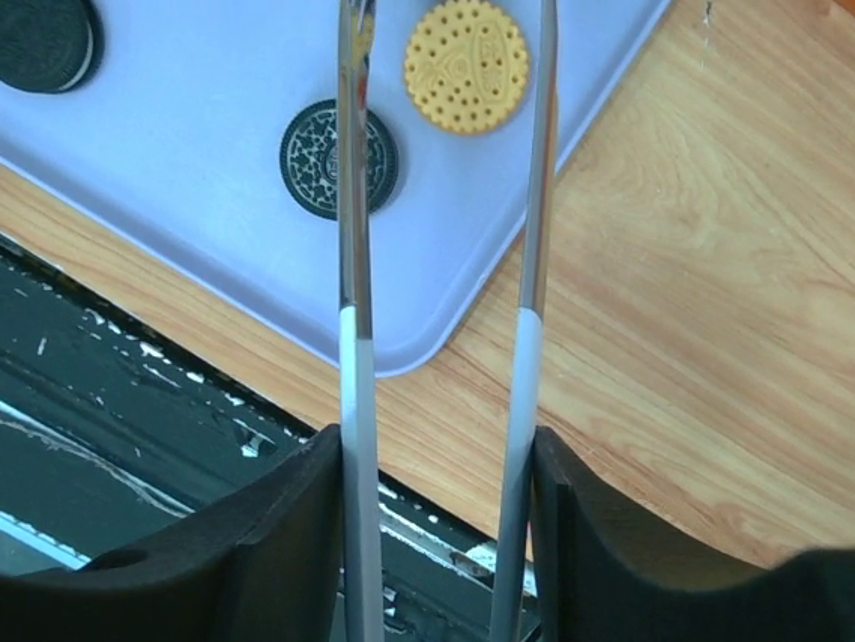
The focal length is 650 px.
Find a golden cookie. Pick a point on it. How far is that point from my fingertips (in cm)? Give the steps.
Where the fingertips would meet: pixel (439, 442), depth ≈ 14.9 cm
Golden cookie: pixel (468, 44), depth ≈ 24.0 cm
Forward = object depth - fingertip depth = 24.0 - 14.9 = 9.1 cm
Right of the fingertips ≈ 0.7 cm
Down from the fingertips ≈ -13.6 cm
Distance = √(forward² + right² + down²) = √(9.1² + 0.7² + (-13.6)²) = 16.4 cm
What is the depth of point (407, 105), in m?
0.256
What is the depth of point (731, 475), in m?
0.300
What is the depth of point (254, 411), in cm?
30.0
